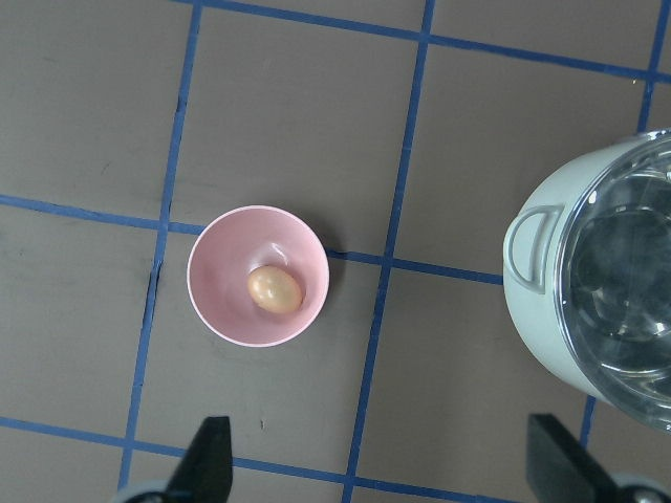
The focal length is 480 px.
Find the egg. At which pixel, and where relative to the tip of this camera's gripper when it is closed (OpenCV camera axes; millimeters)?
[277, 289], offset (-74, -20, 317)

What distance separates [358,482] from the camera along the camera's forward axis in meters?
0.520

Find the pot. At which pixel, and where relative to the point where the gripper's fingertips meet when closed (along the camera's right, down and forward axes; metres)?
(534, 304), offset (0.157, -0.012, 0.261)

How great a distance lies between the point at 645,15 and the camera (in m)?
0.506

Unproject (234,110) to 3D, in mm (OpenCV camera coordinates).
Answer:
(-112, -148, 512)

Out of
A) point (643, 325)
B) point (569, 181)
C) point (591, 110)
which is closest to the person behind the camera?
point (569, 181)

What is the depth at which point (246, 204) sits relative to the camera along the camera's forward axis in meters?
0.515

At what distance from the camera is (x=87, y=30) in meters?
0.510

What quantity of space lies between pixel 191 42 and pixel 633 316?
1.730 ft

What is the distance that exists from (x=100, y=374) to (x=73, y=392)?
3.5cm

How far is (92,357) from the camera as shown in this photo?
51.9 cm

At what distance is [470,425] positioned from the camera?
20.39 inches

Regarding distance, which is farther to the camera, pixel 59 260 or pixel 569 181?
pixel 59 260

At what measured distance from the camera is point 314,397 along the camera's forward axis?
1.702ft

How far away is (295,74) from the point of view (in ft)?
1.674

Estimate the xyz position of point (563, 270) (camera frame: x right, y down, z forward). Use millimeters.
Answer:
(176, 16, 381)

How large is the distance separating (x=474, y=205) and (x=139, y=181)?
355 mm

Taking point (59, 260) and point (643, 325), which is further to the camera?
point (59, 260)

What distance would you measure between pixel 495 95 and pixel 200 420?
1.529 ft
